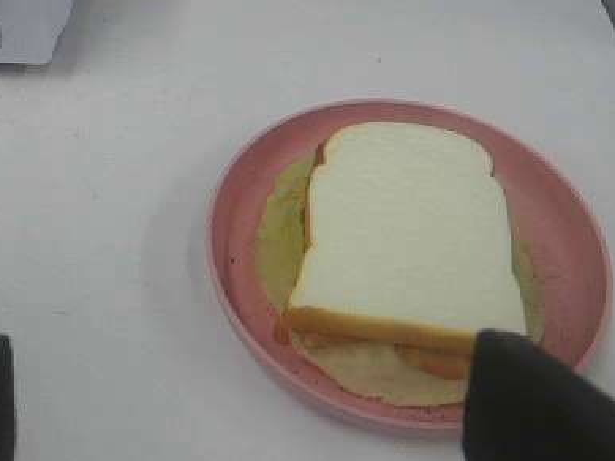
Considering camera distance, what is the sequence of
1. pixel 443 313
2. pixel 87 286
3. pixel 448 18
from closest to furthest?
pixel 443 313
pixel 87 286
pixel 448 18

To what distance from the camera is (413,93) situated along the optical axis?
1.745 ft

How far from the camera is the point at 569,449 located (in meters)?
0.10

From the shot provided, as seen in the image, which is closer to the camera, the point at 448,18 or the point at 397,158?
the point at 397,158

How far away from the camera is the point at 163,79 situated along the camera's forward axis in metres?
0.52

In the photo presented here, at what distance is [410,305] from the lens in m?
0.36

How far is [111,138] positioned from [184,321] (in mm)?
144

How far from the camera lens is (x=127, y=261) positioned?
0.42 meters

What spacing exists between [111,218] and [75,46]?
16.2 centimetres

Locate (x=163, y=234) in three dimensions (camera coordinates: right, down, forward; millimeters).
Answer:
(-81, 2, 438)

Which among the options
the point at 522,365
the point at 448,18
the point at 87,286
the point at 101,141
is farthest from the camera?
the point at 448,18

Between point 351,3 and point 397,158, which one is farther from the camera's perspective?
point 351,3

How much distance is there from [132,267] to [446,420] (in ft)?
0.58

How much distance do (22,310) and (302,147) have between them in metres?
0.18

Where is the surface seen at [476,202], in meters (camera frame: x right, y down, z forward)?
(0.084, -0.014, 0.403)

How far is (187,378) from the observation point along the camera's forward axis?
38.3 cm

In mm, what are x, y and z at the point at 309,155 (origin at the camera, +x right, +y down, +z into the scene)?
(1, -43, 454)

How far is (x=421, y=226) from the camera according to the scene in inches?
15.37

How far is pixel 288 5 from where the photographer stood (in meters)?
0.58

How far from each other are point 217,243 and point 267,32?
0.712 feet

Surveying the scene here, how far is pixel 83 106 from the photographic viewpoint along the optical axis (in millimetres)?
499

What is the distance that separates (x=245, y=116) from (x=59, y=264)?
0.16 meters

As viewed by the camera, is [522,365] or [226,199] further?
[226,199]
